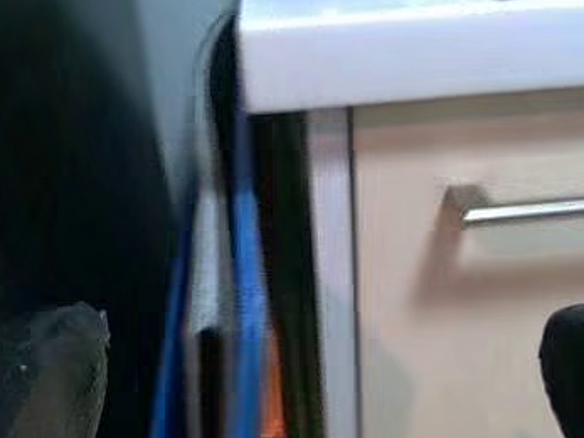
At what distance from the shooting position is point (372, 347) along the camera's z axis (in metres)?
0.398

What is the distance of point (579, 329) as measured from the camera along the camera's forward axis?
94mm

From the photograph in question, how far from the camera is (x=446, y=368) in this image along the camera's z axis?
408mm

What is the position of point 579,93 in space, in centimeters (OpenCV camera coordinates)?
(13.5, -5.8, 32.8)

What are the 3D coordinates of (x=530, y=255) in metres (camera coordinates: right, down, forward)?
(0.128, 0.020, 0.370)

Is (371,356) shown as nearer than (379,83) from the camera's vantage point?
No

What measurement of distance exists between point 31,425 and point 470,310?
343 mm

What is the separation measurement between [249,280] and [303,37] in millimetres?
110

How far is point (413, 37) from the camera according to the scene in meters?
0.307

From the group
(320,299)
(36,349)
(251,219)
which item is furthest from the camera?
(320,299)

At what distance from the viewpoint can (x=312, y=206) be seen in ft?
1.165

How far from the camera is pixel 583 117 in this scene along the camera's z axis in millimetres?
334

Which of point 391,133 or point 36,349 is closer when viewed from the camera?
point 36,349

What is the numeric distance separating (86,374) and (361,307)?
0.300 metres

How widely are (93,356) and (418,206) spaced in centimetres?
27.5

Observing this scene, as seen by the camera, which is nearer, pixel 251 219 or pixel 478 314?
pixel 251 219

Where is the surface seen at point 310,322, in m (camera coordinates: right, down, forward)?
(0.011, 0.060, 0.395)

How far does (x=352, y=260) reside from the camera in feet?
1.221

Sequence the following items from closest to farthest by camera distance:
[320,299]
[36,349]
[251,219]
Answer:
[36,349], [251,219], [320,299]

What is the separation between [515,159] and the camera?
343 millimetres

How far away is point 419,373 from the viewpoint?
0.409 meters

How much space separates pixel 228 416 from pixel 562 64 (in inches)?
8.46

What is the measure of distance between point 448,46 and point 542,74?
46mm
